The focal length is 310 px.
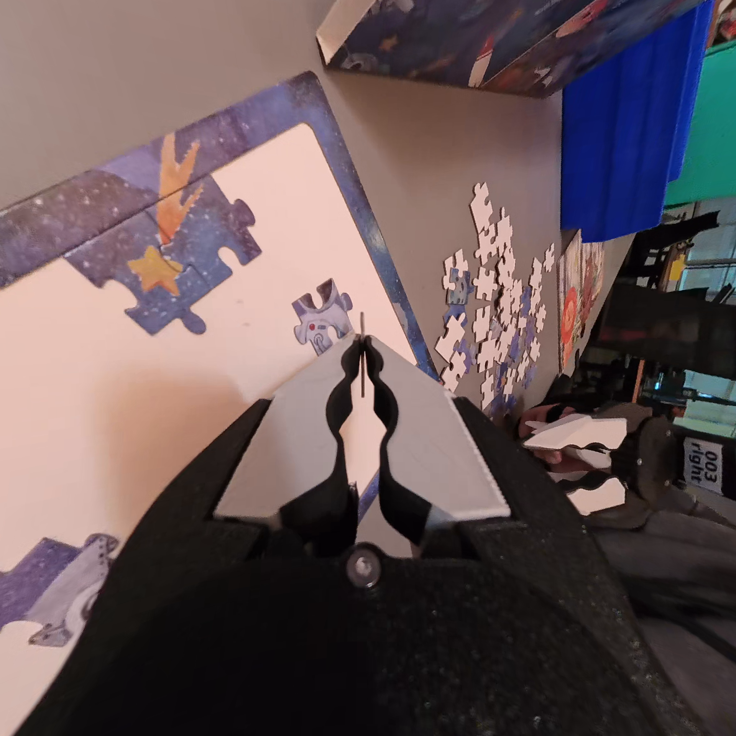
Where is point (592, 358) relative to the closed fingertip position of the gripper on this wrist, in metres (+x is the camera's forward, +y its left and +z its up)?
(3.388, -2.569, 0.098)

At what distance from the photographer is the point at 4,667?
0.10 m

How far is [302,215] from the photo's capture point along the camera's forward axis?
0.14 metres

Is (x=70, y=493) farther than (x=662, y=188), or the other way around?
(x=662, y=188)

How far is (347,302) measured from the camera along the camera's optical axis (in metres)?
0.17

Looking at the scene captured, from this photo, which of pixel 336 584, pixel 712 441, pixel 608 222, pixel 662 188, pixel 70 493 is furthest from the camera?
pixel 608 222

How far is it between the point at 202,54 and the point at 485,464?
160 millimetres

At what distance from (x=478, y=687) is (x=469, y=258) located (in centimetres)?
26.6

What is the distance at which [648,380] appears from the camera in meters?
3.22

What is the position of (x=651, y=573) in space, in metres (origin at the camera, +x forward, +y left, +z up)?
(0.372, -0.341, -0.247)

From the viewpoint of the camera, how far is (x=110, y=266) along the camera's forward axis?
0.10 meters

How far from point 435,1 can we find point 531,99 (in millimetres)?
238

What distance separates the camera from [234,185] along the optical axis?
12.0cm

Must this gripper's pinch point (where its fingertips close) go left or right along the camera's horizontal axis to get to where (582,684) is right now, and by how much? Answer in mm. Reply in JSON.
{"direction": "right", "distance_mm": 28}

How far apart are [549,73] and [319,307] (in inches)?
11.20

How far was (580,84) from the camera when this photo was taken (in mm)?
331

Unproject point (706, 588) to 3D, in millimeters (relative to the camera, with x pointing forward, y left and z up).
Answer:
(343, -376, -245)

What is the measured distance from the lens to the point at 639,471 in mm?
258

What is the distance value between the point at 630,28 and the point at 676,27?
99 mm

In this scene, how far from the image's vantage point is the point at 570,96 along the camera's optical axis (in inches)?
13.44

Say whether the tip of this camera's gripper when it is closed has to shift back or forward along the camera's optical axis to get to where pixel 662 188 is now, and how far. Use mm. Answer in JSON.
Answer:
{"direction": "forward", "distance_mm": 175}

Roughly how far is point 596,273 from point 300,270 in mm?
691

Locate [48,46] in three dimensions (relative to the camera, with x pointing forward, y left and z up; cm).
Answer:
(8.2, 8.5, 8.5)

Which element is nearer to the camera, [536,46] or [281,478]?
[281,478]

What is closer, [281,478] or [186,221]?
[281,478]

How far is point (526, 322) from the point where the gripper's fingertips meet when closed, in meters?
0.30

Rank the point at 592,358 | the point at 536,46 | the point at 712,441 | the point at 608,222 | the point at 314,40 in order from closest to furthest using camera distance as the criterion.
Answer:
the point at 314,40 < the point at 536,46 < the point at 712,441 < the point at 608,222 < the point at 592,358
